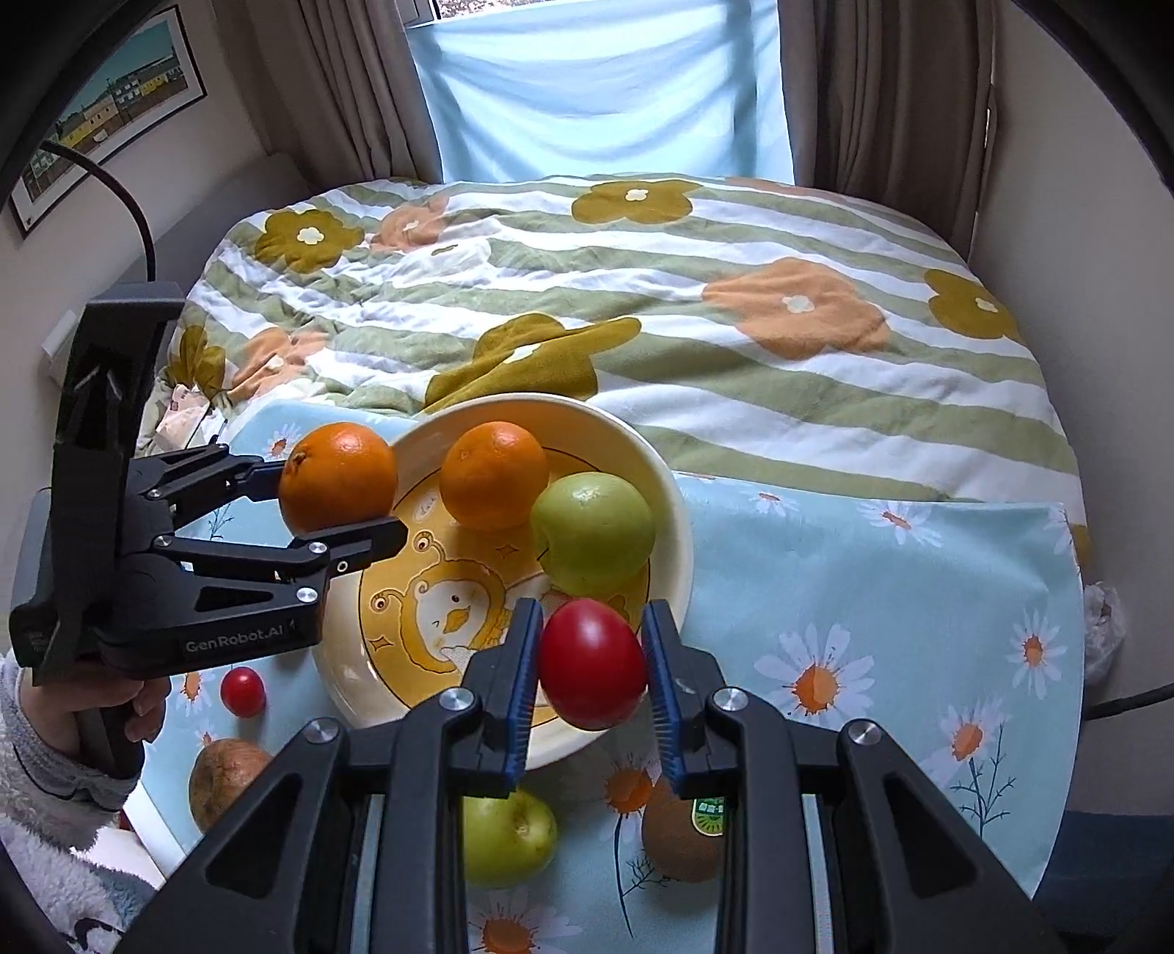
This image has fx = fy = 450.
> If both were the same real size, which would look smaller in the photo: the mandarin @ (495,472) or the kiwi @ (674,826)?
the mandarin
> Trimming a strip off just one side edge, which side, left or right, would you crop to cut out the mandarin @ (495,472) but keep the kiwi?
left
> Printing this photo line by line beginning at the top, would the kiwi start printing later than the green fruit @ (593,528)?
yes
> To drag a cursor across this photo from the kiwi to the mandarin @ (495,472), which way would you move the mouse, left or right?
left
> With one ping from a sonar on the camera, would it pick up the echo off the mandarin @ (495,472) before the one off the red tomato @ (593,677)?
no
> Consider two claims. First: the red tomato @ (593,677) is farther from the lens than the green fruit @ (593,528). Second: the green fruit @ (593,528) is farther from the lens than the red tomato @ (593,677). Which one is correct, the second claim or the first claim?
the second claim
